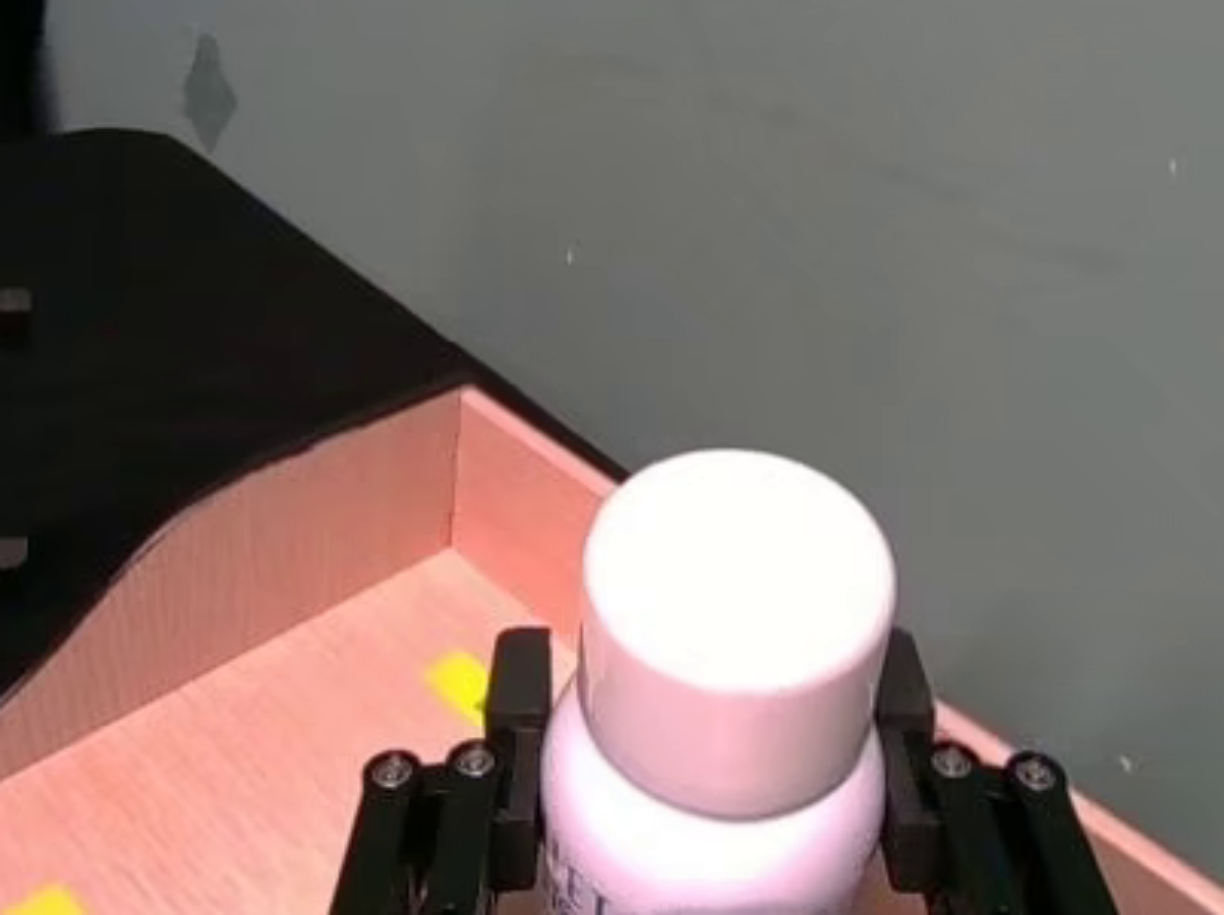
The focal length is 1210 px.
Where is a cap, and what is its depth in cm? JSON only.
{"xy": [734, 568], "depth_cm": 12.9}
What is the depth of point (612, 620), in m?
0.124
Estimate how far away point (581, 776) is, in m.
0.135
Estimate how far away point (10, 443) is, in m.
0.498
